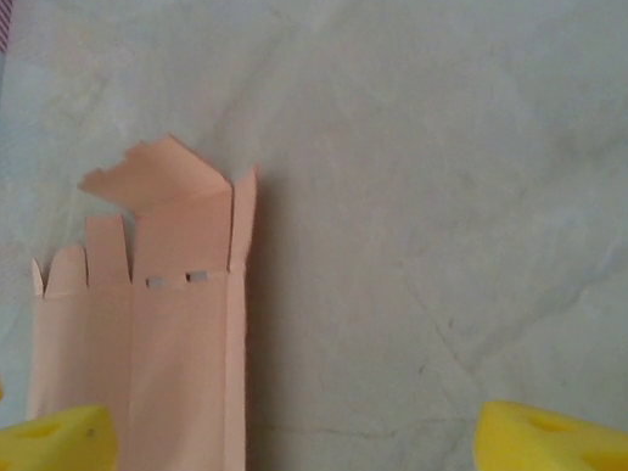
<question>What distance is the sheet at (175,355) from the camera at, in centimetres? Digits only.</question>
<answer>25.6</answer>
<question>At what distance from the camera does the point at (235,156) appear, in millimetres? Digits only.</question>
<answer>242</answer>
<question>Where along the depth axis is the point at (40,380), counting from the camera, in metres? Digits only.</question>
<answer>0.380</answer>
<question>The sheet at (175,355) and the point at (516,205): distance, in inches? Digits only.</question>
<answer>7.5</answer>
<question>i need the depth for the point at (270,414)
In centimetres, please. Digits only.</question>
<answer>20.4</answer>
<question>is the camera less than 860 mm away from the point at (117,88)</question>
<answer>yes</answer>
